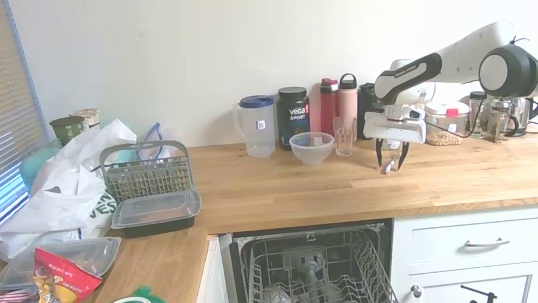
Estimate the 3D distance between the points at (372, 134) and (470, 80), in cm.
40.6
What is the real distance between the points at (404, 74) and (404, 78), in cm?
1.0
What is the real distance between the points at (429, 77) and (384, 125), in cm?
32.2
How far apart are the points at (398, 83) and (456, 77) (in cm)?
16.0
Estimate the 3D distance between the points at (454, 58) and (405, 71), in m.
0.138
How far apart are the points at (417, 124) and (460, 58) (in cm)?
34.3
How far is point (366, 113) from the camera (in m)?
1.318
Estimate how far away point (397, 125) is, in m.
1.279
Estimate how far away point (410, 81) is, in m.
1.036
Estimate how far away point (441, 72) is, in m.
0.967
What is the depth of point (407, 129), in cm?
127.0
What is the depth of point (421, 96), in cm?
114.0
